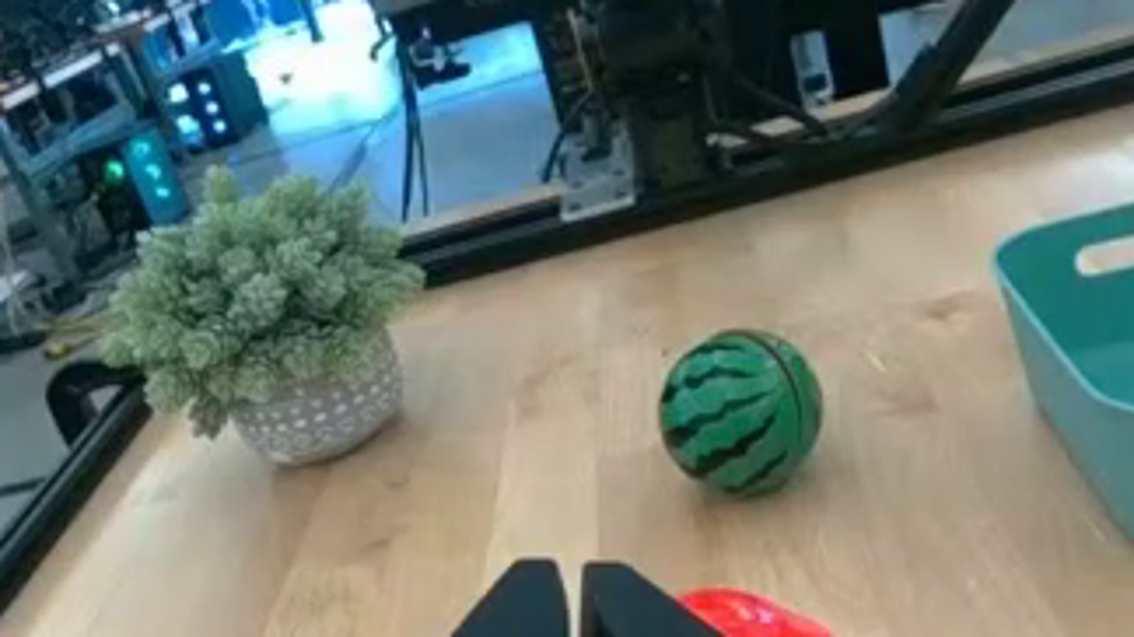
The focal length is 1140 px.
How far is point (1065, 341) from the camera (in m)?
0.45
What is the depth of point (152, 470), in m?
0.66
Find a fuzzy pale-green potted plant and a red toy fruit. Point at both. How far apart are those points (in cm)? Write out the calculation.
Fuzzy pale-green potted plant: at (267, 288), depth: about 51.6 cm
Red toy fruit: at (750, 610), depth: about 31.9 cm
Difference in the image plane: about 20.6 cm
Depth difference = 51.6 - 31.9 = 19.7 cm
Total distance = sqrt(difference in the image plane^2 + depth difference^2) = sqrt(20.6^2 + 19.7^2) = 28.5 cm
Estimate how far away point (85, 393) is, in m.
0.76
